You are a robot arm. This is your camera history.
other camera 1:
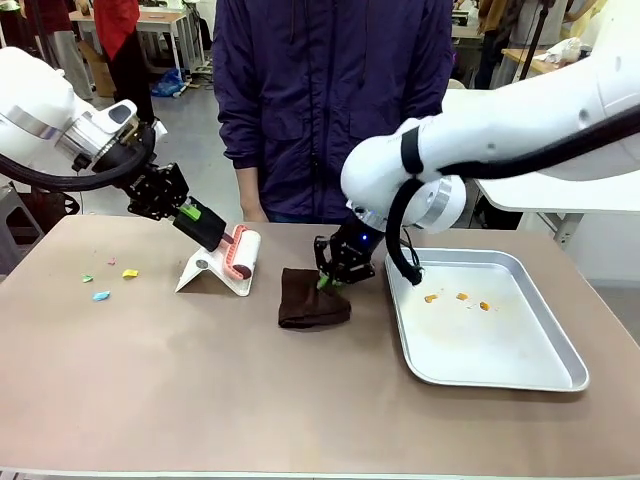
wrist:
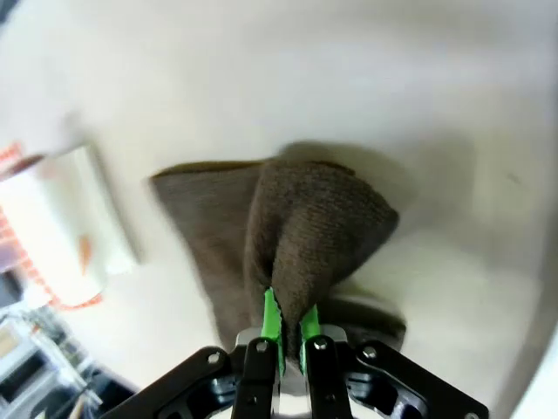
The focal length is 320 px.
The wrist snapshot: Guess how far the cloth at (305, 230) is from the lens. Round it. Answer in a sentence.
The cloth at (305, 230) is at a depth of 5 inches.
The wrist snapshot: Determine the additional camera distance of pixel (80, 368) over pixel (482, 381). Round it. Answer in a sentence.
Depth-wise, pixel (80, 368) exceeds pixel (482, 381) by 61 inches.
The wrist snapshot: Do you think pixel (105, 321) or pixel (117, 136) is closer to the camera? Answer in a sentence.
Of pixel (105, 321) and pixel (117, 136), the lower depth value goes to pixel (117, 136).
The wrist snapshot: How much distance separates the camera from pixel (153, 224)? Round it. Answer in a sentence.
The distance between the lens and pixel (153, 224) is 9 inches.
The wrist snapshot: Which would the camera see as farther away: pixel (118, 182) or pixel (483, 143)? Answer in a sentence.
From the camera's viewpoint, the farther of pixel (118, 182) and pixel (483, 143) is pixel (118, 182).
